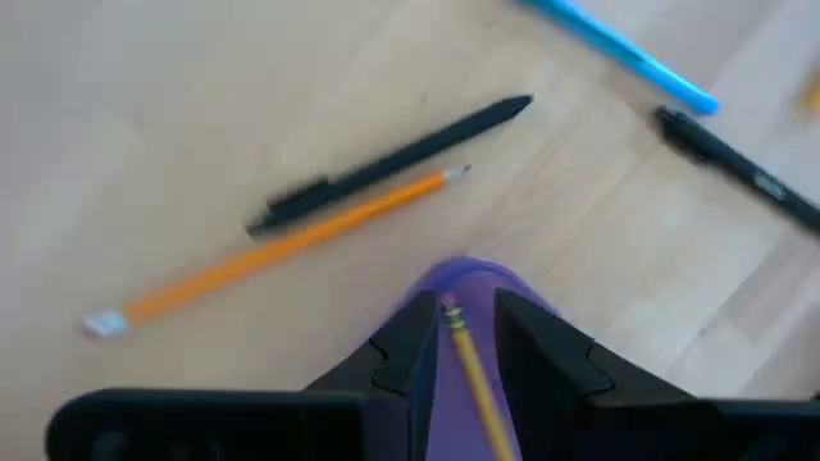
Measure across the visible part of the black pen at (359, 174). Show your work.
True span: about 14.5 cm
Endpoints: (247, 227), (528, 95)
Apparent span = sqrt((528 - 247)^2 + (227 - 95)^2) = 310 px
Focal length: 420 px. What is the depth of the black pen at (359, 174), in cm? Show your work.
Depth = focal length * true span / apparent span = 420 * 14.5 / 310 = 19.6 cm
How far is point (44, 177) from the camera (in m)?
0.18
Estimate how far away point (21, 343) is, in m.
0.18
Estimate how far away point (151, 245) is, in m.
0.19
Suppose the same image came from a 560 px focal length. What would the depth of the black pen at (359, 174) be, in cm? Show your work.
Depth = focal length * true span / apparent span = 560 * 14.5 / 310 = 26.2 cm
